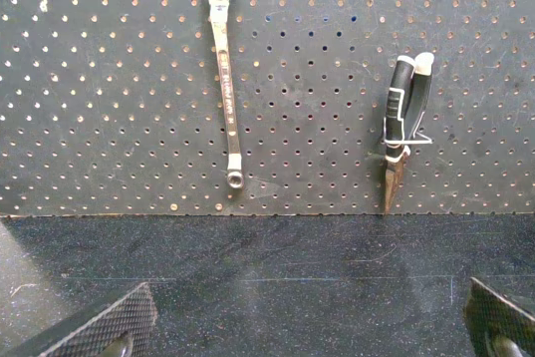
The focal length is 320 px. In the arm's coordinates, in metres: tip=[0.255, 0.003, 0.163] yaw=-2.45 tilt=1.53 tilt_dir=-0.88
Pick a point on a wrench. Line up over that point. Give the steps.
Wrench: pixel (228, 100)
Where the gripper would land: below the image
Gap right in the image ~ -0.086 m
Gap up in the image ~ 0.238 m
Image right, in the arm's axes = (cos(yaw), sin(yaw)) = (cos(-2.45), sin(-2.45)) = (-0.770, -0.638)
Image up, in the arm's axes = (-sin(yaw), cos(yaw)) = (0.638, -0.770)
Move = gap right * image right + gap up * image up = -0.086 * (-0.770, -0.638) + 0.238 * (0.638, -0.770) = (0.218, -0.128) m
New position = tip + move = (0.255, 0.003) + (0.218, -0.128) = (0.473, -0.125) m
Distance to move = sqrt(0.218**2 + (-0.128)**2) = 0.253 m
Lined up already (within 0.02 m)? 0.253 >= 0.02, so no
